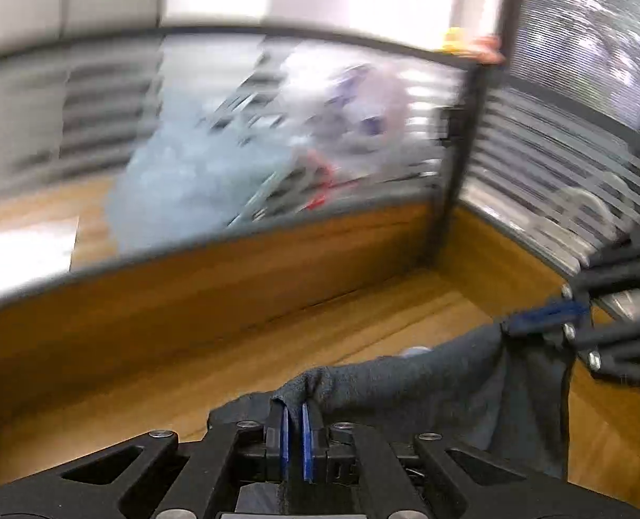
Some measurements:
What's the depth of the surface at 606,315 in this frame? Answer in inches.
16 in

Compute the depth of the surface at 63,282 in camera coordinates. Answer in inches.
12 in

The surface at 506,204 and the worktop at pixel 141,397: which of them is farther from the lens?
the surface at 506,204

Depth to the surface at 407,128, please. Answer in inches.
19 in

